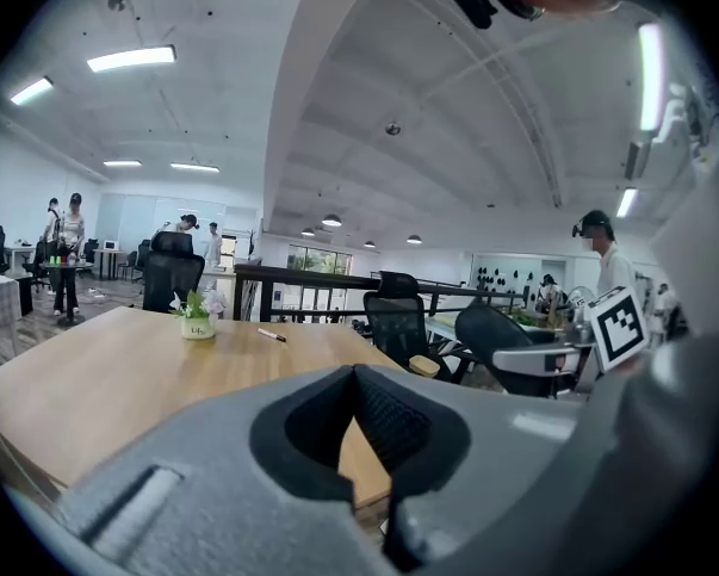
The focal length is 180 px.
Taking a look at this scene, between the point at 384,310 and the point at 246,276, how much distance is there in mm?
786

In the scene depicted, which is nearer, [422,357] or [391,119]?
[422,357]

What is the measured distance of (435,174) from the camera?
355.2cm

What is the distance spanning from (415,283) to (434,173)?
3731 mm

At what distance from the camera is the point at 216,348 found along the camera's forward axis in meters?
0.473

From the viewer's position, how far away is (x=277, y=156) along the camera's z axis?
1605 millimetres

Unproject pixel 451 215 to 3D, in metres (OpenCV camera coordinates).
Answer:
(2.974, -2.323, 5.180)

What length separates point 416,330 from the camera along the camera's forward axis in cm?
114.8

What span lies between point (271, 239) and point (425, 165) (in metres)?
5.601

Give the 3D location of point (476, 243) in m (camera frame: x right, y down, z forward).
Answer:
(4.178, -1.539, 5.670)

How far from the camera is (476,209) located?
15.135 ft

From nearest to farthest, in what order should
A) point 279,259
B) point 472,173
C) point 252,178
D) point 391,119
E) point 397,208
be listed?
1. point 391,119
2. point 472,173
3. point 252,178
4. point 397,208
5. point 279,259

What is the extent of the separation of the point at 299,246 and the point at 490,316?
7.190 metres

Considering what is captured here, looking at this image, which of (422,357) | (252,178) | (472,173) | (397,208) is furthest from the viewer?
(397,208)

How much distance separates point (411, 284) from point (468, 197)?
4.702m

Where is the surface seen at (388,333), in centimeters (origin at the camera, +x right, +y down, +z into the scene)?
(16.6, 26.4, 102.3)

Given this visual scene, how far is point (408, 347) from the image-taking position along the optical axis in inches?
41.92

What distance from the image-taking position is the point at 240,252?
4.117 meters

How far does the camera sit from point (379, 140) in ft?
9.039

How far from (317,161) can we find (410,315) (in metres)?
4.046

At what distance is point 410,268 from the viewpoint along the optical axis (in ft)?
23.382

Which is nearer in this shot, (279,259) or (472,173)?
(472,173)
